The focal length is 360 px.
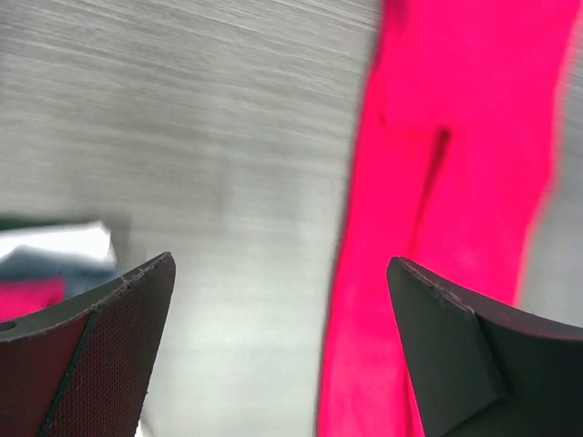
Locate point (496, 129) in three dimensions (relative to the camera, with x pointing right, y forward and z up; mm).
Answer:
(178, 310, 79)

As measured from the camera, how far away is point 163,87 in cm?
23.4

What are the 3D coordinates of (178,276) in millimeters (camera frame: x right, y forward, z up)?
(-79, 250, -39)

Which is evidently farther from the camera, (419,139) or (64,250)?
(419,139)

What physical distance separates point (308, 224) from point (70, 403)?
0.210 m

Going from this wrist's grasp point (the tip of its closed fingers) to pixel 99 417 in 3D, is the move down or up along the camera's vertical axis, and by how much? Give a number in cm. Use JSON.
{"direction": "down", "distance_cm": 3.2}

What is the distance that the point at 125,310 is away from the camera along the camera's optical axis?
0.104 metres

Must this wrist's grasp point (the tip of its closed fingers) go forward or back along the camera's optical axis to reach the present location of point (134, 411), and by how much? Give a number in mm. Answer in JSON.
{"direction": "back", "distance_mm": 39}

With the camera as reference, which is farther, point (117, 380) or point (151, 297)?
point (151, 297)

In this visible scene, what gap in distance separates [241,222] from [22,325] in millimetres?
185

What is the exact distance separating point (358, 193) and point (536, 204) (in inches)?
7.33

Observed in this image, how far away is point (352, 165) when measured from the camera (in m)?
0.280

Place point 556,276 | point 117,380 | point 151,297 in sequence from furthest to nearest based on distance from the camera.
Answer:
point 556,276
point 151,297
point 117,380

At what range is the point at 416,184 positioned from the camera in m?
0.291

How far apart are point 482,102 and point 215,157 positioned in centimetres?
22.8

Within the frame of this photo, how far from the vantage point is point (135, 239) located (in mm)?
239

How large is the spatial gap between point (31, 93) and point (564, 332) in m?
0.273

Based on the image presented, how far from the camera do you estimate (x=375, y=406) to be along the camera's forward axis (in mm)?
308

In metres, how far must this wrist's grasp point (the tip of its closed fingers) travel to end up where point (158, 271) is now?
0.049

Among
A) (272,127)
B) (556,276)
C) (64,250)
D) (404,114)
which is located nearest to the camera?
(64,250)

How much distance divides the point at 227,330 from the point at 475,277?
8.59 inches

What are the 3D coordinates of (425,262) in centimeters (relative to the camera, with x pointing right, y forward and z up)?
(11.1, 29.8, -3.5)

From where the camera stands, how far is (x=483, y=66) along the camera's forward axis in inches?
11.78

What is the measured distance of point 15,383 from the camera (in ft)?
0.204

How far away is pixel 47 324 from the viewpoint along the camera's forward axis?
78mm

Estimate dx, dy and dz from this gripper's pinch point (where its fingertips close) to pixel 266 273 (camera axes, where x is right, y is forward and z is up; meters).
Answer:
(-0.016, 0.120, -0.022)

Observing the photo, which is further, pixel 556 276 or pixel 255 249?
pixel 556 276
